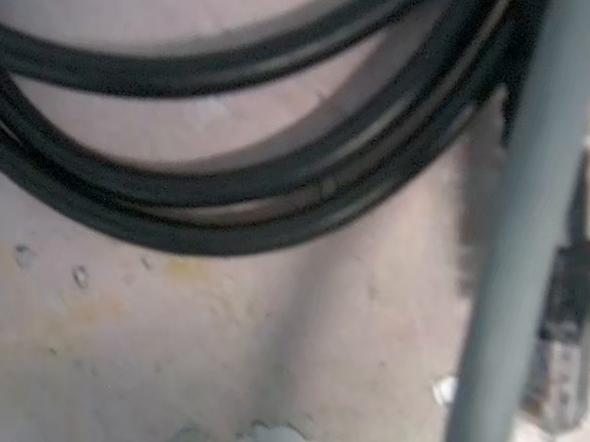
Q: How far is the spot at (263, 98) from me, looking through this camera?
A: 8.2 cm
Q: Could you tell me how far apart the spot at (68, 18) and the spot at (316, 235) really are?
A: 5.0 cm
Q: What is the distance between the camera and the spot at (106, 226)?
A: 7.9 cm
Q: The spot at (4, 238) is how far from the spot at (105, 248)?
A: 1.8 cm
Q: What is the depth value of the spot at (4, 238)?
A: 8.3 cm
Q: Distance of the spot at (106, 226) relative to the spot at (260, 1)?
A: 3.9 cm
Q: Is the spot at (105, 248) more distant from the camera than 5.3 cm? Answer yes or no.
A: Yes
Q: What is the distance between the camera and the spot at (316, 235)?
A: 7.9 cm
